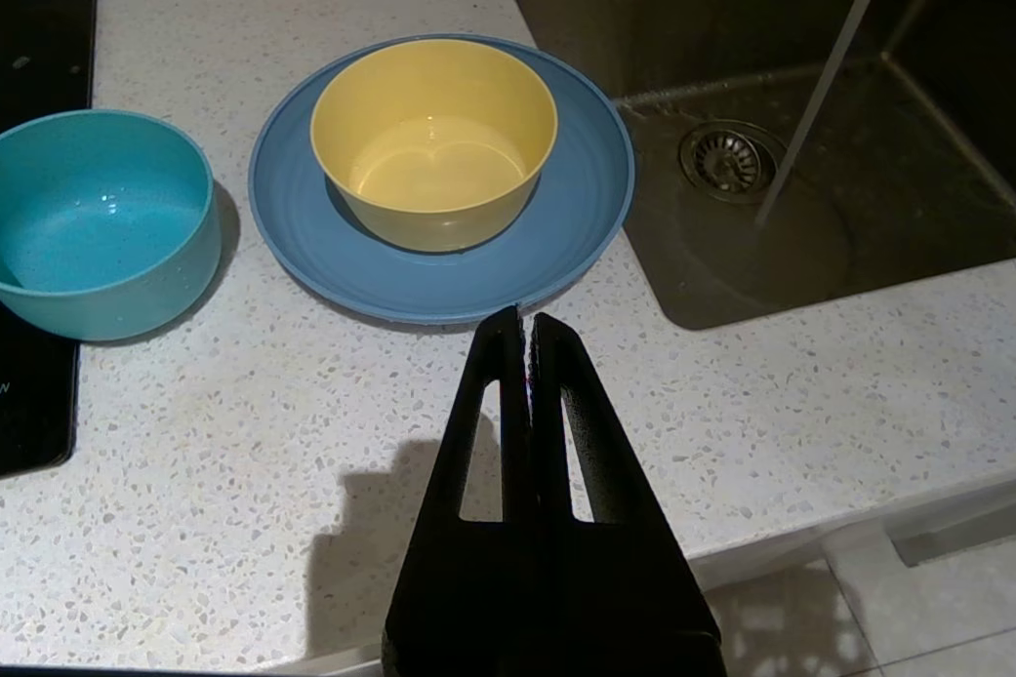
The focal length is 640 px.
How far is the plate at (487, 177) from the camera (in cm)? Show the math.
Real size ≈ 20.1 cm
Edge pixels: (248, 186), (633, 172)
Size in pixels = sqrt((633 - 248)^2 + (186 - 172)^2) = 385 px
Distance from the camera = focal length * real size / size in pixels = 640 * 20.1 / 385 = 33.4 cm
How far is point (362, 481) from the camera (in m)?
0.290
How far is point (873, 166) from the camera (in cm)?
63.9
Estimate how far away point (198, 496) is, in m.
0.286
